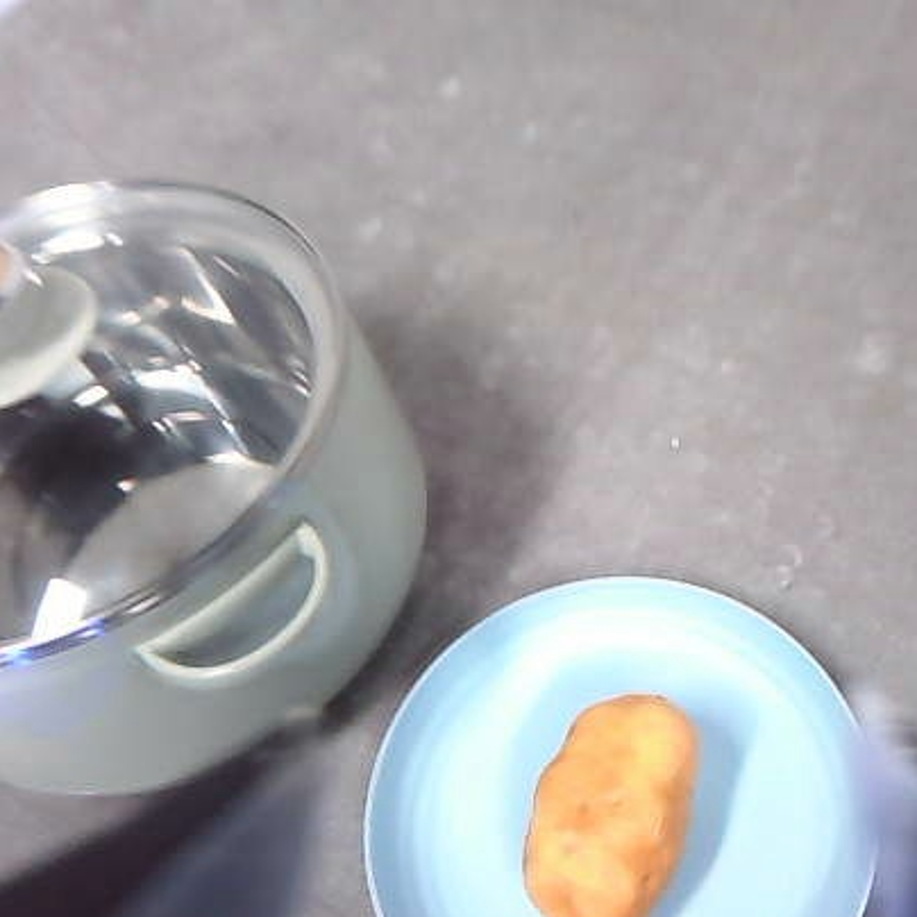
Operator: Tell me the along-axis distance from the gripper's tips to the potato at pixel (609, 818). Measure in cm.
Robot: 18.7
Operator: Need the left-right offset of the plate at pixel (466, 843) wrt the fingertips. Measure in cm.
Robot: 5.2 to the left
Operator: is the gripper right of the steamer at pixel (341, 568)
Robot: yes
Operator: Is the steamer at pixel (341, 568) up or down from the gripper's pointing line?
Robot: down
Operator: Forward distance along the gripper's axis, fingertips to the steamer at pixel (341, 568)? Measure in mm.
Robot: 253
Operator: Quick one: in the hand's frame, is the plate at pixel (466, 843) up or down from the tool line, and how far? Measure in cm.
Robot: 19.4 down
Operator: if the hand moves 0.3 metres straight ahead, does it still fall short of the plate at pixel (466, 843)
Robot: no
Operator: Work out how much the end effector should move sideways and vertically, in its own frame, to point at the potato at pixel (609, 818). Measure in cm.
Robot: 0.6 to the right; 15.0 down
